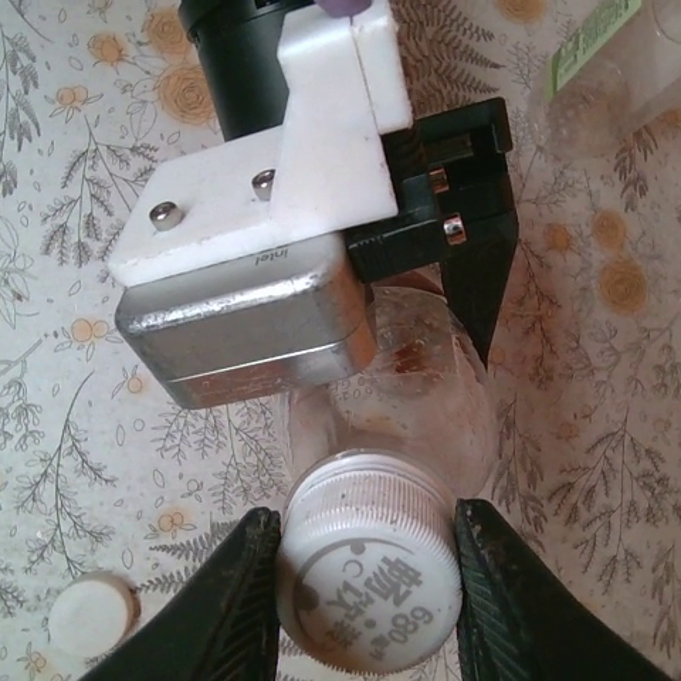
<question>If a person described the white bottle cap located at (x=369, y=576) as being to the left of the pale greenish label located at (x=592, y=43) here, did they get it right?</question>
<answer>yes</answer>
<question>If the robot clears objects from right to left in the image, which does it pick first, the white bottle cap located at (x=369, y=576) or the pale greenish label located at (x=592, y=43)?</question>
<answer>the pale greenish label</answer>
